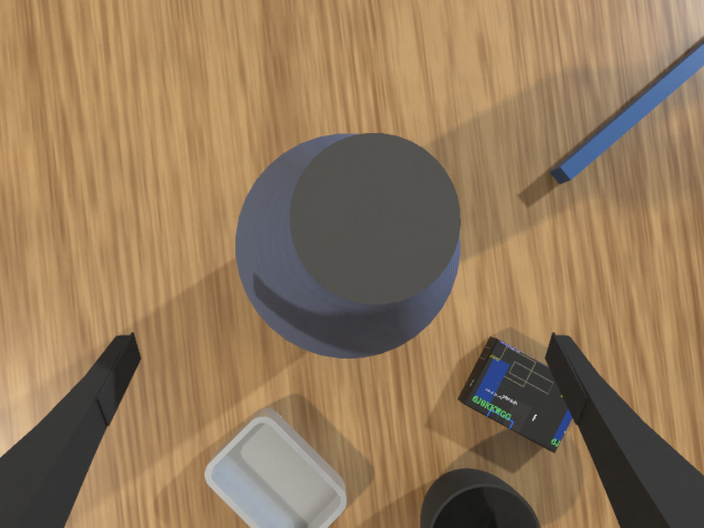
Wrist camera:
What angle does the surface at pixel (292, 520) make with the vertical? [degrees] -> 90
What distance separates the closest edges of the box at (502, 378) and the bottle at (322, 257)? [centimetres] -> 6.9
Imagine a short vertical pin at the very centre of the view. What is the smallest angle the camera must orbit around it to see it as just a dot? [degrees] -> 5
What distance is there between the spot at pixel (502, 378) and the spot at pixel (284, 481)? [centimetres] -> 13.6
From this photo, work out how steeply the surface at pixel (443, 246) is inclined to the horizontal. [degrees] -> 0
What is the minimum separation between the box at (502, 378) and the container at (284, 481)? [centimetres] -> 8.1
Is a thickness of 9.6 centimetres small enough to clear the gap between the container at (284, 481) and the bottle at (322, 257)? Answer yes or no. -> no
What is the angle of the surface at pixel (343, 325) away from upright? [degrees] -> 26
